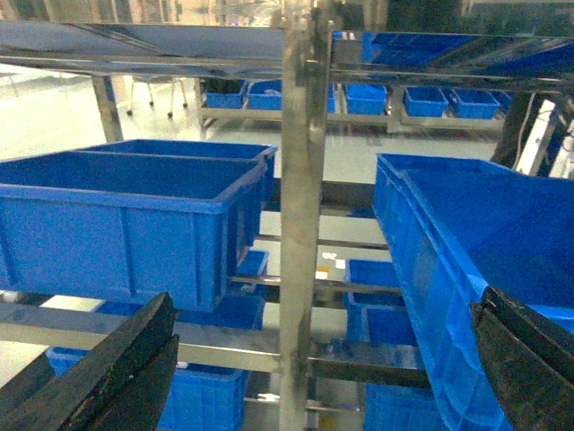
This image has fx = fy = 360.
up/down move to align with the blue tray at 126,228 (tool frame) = Down: 18.1 centimeters
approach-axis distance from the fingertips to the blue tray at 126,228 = 33.9 centimeters
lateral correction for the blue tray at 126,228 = Left
